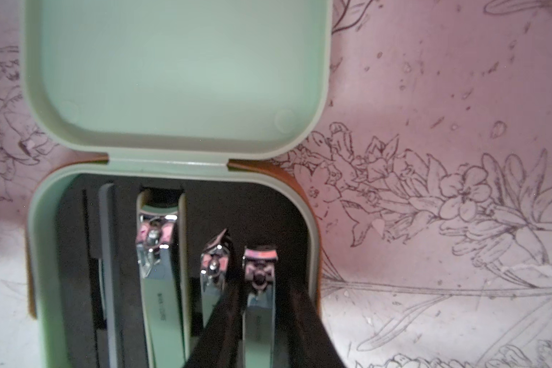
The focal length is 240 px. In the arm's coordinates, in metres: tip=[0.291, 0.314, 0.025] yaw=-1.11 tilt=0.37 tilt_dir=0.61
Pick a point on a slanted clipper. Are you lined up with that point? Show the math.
Slanted clipper: at (213, 272)
Where the gripper would land: (265, 293)
Gap right in the picture ≈ -0.020 m
Gap up in the picture ≈ 0.009 m
Picture right, in the arm's axes = (cos(yaw), sin(yaw)) = (cos(-1.11), sin(-1.11)) = (0.445, -0.896)
Picture up, in the arm's axes = (-sin(yaw), cos(yaw)) = (0.896, 0.445)
Move = gap right · picture right + gap up · picture up = -0.020 · (0.445, -0.896) + 0.009 · (0.896, 0.445) = (-0.001, 0.022) m
New position = tip + move = (0.291, 0.314) + (-0.001, 0.022) = (0.290, 0.336) m
Length of the move = √((-0.001)² + 0.022²) = 0.022 m
Lined up (within 0.02 m)? 0.022 ≥ 0.02, so no
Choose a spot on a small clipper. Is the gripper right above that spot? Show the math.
Small clipper: at (258, 268)
Where the gripper would land: (265, 293)
Gap right in the picture ≈ -0.003 m
Gap up in the picture ≈ 0.013 m
Picture right, in the arm's axes = (cos(yaw), sin(yaw)) = (cos(-1.11), sin(-1.11)) = (0.445, -0.896)
Picture up, in the arm's axes = (-sin(yaw), cos(yaw)) = (0.896, 0.445)
Move = gap right · picture right + gap up · picture up = -0.003 · (0.445, -0.896) + 0.013 · (0.896, 0.445) = (0.010, 0.008) m
New position = tip + move = (0.291, 0.314) + (0.010, 0.008) = (0.301, 0.322) m
Length of the move = √(0.010² + 0.008²) = 0.013 m
Lined up (within 0.02 m)? 0.013 < 0.02, so yes
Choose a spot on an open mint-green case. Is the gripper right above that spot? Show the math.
Open mint-green case: at (46, 280)
Where the gripper would land: (265, 293)
Gap right in the picture ≈ -0.088 m
Gap up in the picture ≈ 0.002 m
Picture right, in the arm's axes = (cos(yaw), sin(yaw)) = (cos(-1.11), sin(-1.11)) = (0.445, -0.896)
Picture up, in the arm's axes = (-sin(yaw), cos(yaw)) = (0.896, 0.445)
Move = gap right · picture right + gap up · picture up = -0.088 · (0.445, -0.896) + 0.002 · (0.896, 0.445) = (-0.037, 0.080) m
New position = tip + move = (0.291, 0.314) + (-0.037, 0.080) = (0.254, 0.394) m
Length of the move = √((-0.037)² + 0.080²) = 0.088 m
Lined up (within 0.02 m)? 0.088 ≥ 0.02, so no
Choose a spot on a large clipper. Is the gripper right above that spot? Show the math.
Large clipper: at (163, 280)
Where the gripper would land: (265, 293)
Gap right in the picture ≈ -0.040 m
Gap up in the picture ≈ 0.005 m
Picture right, in the arm's axes = (cos(yaw), sin(yaw)) = (cos(-1.11), sin(-1.11)) = (0.445, -0.896)
Picture up, in the arm's axes = (-sin(yaw), cos(yaw)) = (0.896, 0.445)
Move = gap right · picture right + gap up · picture up = -0.040 · (0.445, -0.896) + 0.005 · (0.896, 0.445) = (-0.013, 0.038) m
New position = tip + move = (0.291, 0.314) + (-0.013, 0.038) = (0.278, 0.352) m
Length of the move = √((-0.013)² + 0.038²) = 0.040 m
Lined up (within 0.02 m)? 0.040 ≥ 0.02, so no
